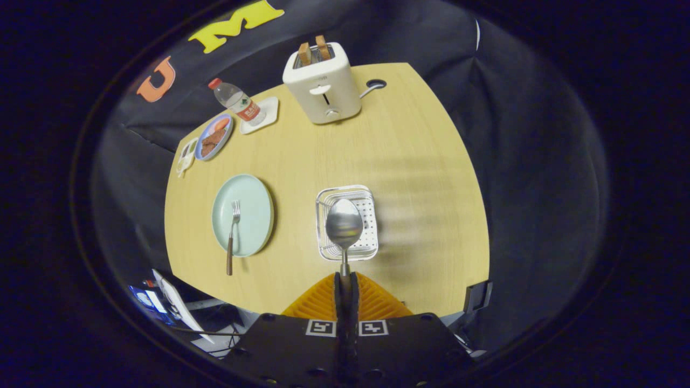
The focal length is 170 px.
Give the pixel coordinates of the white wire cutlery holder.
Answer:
(366,200)

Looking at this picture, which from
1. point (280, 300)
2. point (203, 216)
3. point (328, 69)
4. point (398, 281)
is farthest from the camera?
point (203, 216)

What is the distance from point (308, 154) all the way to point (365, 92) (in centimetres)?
24.3

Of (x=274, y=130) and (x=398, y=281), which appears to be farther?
(x=274, y=130)

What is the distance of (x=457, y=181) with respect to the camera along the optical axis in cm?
29.3

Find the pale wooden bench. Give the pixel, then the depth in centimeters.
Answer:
[409, 161], 32.1 centimeters

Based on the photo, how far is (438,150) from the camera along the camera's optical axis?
12.36 inches

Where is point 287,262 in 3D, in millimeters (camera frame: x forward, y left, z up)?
(312, 127, -153)

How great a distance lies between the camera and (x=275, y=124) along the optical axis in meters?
0.408

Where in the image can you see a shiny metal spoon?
[344, 226]

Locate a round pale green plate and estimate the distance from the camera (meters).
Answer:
(253, 199), 0.351 meters

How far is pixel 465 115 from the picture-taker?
1.775 ft

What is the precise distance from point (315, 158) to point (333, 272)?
267mm

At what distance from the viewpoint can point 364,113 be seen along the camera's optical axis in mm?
366

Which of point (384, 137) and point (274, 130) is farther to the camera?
point (274, 130)

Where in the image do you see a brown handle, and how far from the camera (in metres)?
(229,260), 0.284 metres

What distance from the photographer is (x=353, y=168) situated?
1.110 ft

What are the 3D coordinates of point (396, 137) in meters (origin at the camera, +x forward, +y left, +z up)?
(0.337, -0.098, 0.145)

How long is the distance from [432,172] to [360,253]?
0.218m

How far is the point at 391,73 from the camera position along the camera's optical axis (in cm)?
38.5

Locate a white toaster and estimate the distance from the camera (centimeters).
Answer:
[323,87], 24.1 centimeters

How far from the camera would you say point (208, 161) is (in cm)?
42.4

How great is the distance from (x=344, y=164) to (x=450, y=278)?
13.25 inches
